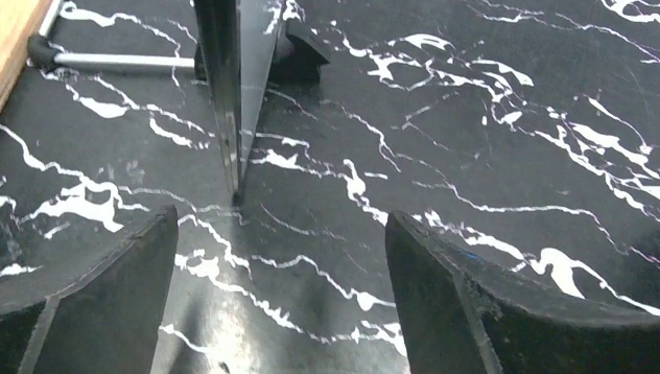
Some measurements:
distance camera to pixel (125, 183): 20.9 cm
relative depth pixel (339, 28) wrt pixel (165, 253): 14.7 cm
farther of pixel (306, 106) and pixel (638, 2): pixel (638, 2)
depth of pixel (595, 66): 28.9 cm
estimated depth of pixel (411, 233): 12.1 cm
